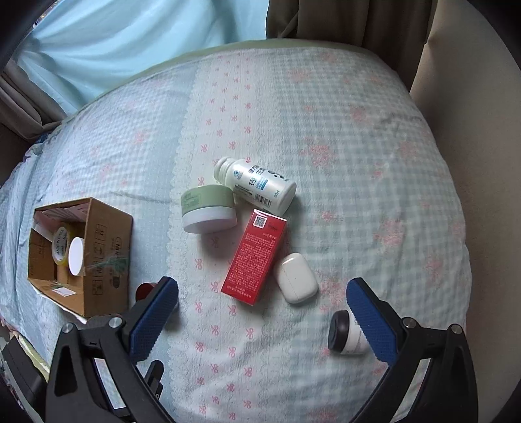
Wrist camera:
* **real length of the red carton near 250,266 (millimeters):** 101
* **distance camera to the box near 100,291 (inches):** 7.8
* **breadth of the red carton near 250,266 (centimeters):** 4.1
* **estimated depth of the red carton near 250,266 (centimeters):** 21.4
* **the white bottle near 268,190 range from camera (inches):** 8.9
